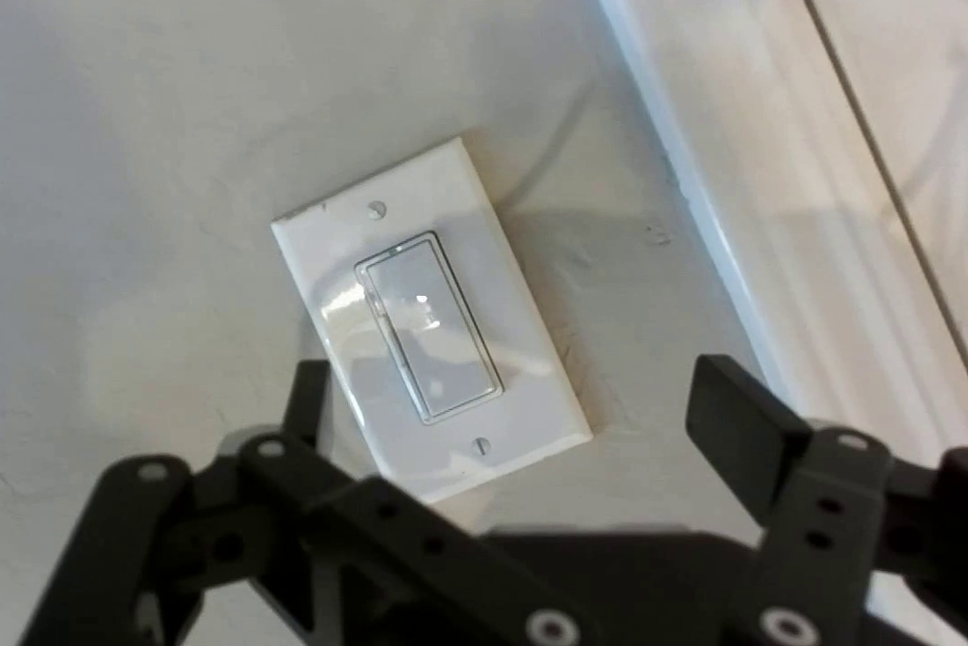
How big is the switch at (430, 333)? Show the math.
True span ~ 6.5 cm
Edge pixels: (392, 246), (463, 407)
Apparent span = sqrt((463 - 392)**2 + (407 - 246)**2) = 176 px
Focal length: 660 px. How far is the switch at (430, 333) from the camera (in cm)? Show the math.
Depth = focal length * true span / apparent span = 660 * 6.5 / 176 = 24.4 cm
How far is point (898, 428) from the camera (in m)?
0.230
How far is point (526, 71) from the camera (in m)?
0.245
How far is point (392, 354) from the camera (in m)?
0.248
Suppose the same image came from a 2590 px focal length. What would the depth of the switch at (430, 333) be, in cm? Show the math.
Depth = focal length * true span / apparent span = 2590 * 6.5 / 176 = 95.7 cm
